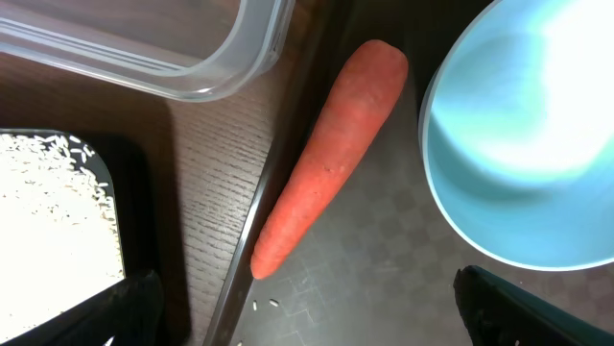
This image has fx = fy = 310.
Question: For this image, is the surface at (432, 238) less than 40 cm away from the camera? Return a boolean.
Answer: True

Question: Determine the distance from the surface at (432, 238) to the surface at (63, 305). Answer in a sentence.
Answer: The Euclidean distance from the surface at (432, 238) to the surface at (63, 305) measures 23.6 cm.

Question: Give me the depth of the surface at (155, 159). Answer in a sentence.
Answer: The distance from the camera to the surface at (155, 159) is 18.0 cm.

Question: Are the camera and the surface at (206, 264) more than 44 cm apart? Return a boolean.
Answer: False

